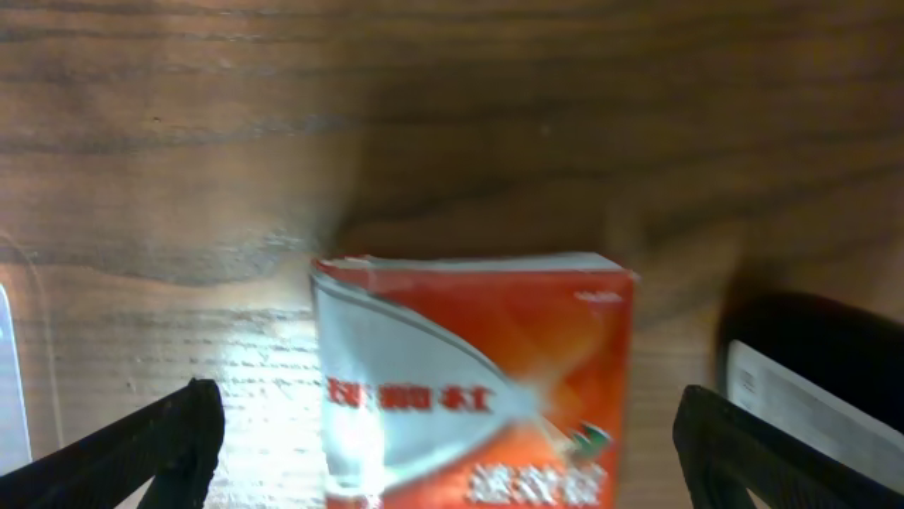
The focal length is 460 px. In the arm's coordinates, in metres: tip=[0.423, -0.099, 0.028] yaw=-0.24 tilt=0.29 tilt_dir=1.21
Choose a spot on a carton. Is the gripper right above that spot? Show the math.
Carton: at (473, 388)
Where the gripper would land: (446, 407)
Gap right in the picture ≈ 0.006 m
Gap up in the picture ≈ 0.006 m
Picture right, in the arm's axes = (cos(yaw), sin(yaw)) = (cos(-0.24), sin(-0.24)) = (0.971, -0.238)
Picture up, in the arm's axes = (-sin(yaw), cos(yaw)) = (0.238, 0.971)
Move = gap right × picture right + gap up × picture up = 0.006 × (0.971, -0.238) + 0.006 × (0.238, 0.971) = (0.007, 0.004) m
New position = tip + move = (0.423, -0.099) + (0.007, 0.004) = (0.430, -0.095) m
Length of the move = √(0.007² + 0.004²) = 0.008 m
Lined up (within 0.02 m)? 0.008 < 0.02, so yes
